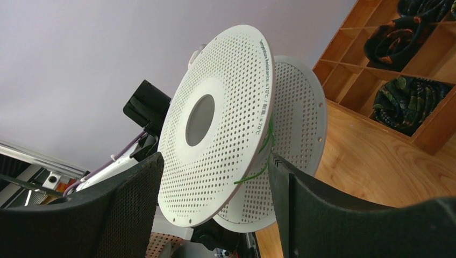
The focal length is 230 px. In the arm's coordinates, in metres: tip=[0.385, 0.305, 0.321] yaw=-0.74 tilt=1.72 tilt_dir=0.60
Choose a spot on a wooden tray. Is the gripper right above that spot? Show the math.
Wooden tray: pixel (425, 135)
Where the gripper would land: (238, 168)
Gap right in the image ≈ 0.082 m
Gap up in the image ≈ 0.133 m
Image right, in the arm's axes = (cos(yaw), sin(yaw)) = (cos(-0.74), sin(-0.74)) = (0.738, -0.674)
Image up, in the arm's axes = (-sin(yaw), cos(yaw)) = (0.674, 0.738)
Move = gap right × image right + gap up × image up = 0.082 × (0.738, -0.674) + 0.133 × (0.674, 0.738) = (0.150, 0.043) m
Target = tip + move = (0.385, 0.305) + (0.150, 0.043) = (0.535, 0.348) m
Length of the move = √(0.150² + 0.043²) = 0.156 m
Lined up (within 0.02 m)? 0.156 ≥ 0.02, so no
